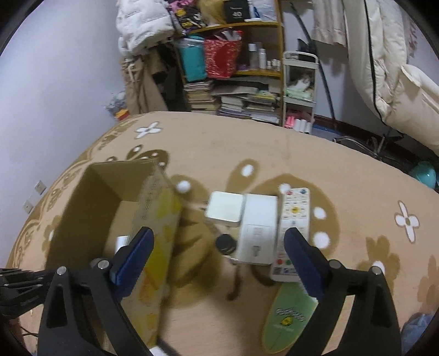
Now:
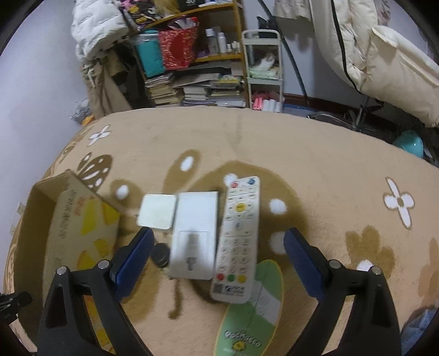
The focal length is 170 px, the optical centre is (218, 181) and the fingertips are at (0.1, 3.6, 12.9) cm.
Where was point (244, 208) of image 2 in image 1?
[298, 211]
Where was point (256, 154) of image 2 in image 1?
[303, 170]
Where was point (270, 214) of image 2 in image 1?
[315, 217]
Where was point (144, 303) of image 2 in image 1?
[203, 287]
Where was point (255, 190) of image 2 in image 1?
[306, 198]
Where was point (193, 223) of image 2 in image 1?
[258, 219]
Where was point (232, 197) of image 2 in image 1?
[288, 202]
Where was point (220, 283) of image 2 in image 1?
[279, 267]
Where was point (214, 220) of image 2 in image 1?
[275, 217]
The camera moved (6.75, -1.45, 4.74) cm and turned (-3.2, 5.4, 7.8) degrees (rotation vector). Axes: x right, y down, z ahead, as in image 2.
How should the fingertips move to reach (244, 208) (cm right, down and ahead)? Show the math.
In image 1: (298, 211)
Lens distortion: too large to triangulate
Depth by eye ≈ 18.2 cm
Right of the camera = (x − centre x) × depth / focal length = (244 − 218) × 18.2 / 170 = 2.8 cm
Down from the camera = (y − centre y) × depth / focal length = (208 − 181) × 18.2 / 170 = 2.9 cm
Offset = (right, down, depth) − fingertips = (2.8, 2.9, 18.2) − (0.1, 3.6, 12.9) = (2.7, -0.7, 5.3) cm
If I closed now, would that point be between the fingertips? no
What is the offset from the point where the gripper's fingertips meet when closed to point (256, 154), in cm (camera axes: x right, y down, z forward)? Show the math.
In image 1: (303, 170)
Lens distortion: too large to triangulate
Depth by eye ≈ 24.9 cm
Right of the camera ≈ 5.7 cm
Down from the camera ≈ -4.2 cm
Offset = (right, down, depth) − fingertips = (5.7, -4.2, 24.9) − (0.1, 3.6, 12.9) = (5.6, -7.8, 12.0) cm
If I closed now, would that point be between the fingertips? no
